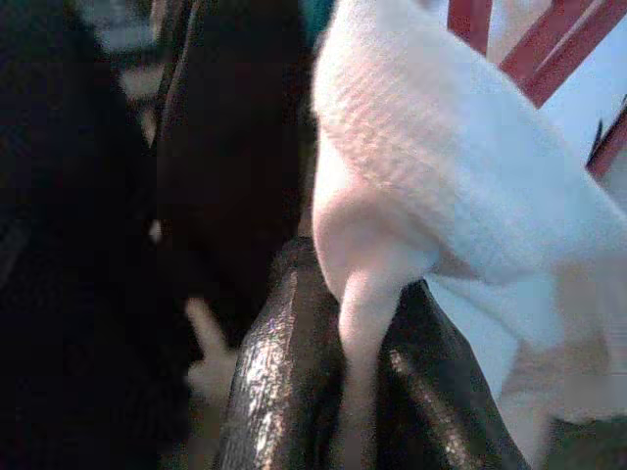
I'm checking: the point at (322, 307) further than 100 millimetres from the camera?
No.

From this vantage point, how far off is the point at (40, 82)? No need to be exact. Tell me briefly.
Somewhere near 273 millimetres.

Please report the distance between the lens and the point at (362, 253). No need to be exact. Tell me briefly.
Roughly 59 millimetres.

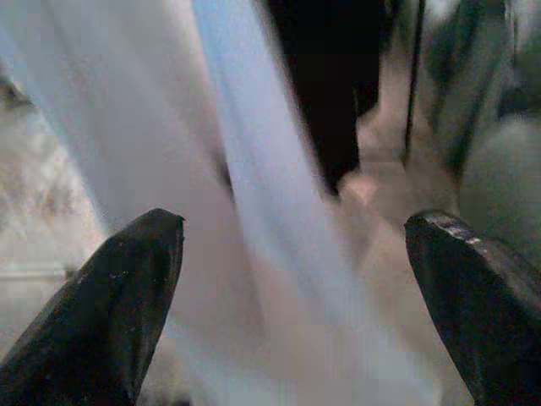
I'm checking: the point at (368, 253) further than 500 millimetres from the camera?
Yes.

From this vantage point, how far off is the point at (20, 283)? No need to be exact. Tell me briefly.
Somewhere near 880 millimetres.

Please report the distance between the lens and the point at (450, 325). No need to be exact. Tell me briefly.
Roughly 78 millimetres.

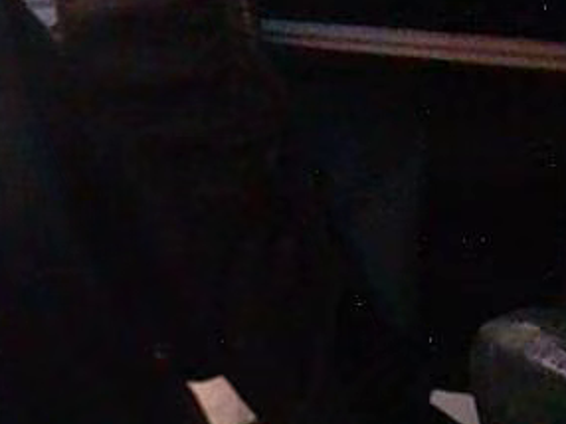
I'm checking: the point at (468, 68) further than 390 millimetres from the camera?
No.

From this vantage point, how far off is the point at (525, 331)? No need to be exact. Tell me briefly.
Somewhere near 93 millimetres.

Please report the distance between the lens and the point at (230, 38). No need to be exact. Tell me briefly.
Roughly 284 millimetres.

